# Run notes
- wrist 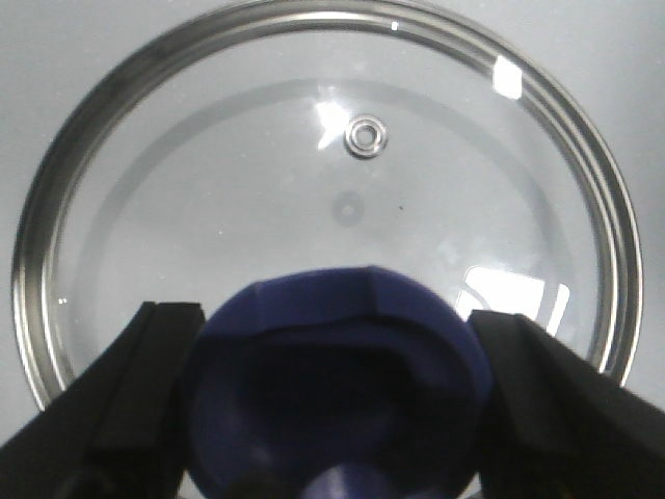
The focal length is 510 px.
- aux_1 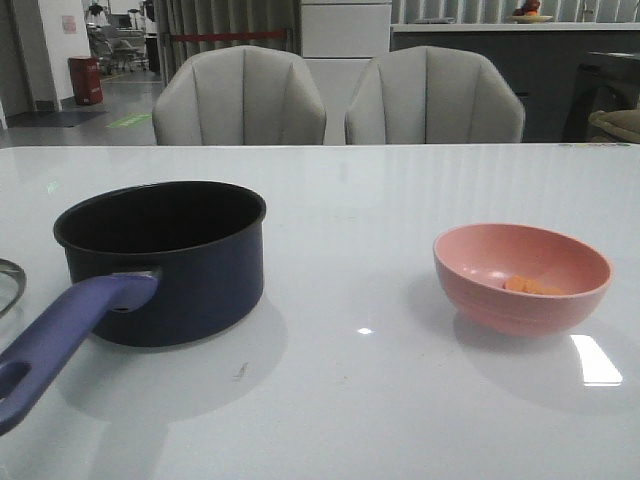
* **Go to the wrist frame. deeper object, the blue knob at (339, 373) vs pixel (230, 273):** pixel (230, 273)
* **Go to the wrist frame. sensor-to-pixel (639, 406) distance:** 76 millimeters
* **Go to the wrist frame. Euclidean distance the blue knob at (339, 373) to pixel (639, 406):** 45 millimeters
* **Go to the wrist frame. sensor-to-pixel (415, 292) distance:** 84 millimeters
